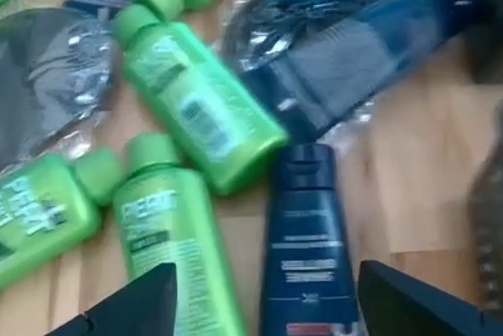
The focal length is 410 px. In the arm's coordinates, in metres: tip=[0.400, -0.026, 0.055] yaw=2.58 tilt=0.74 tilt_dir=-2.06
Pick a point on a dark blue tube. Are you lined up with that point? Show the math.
Dark blue tube: pixel (310, 275)
Spot straight below the gripper: (272, 302)
Gap right in the picture ≈ 0.014 m
Gap up in the picture ≈ 0.009 m
Picture right, in the arm's axes = (cos(yaw), sin(yaw)) = (cos(2.58), sin(2.58)) = (-0.846, 0.533)
Picture up, in the arm's axes = (-sin(yaw), cos(yaw)) = (-0.533, -0.846)
Move = gap right * picture right + gap up * picture up = 0.014 * (-0.846, 0.533) + 0.009 * (-0.533, -0.846) = (-0.017, 0.000) m
New position = tip + move = (0.400, -0.026) + (-0.017, 0.000) = (0.383, -0.026) m
Distance to move = sqrt((-0.017)^2 + 0.000^2) = 0.017 m
Lined up (within 0.02 m)? 0.017 < 0.02, so yes
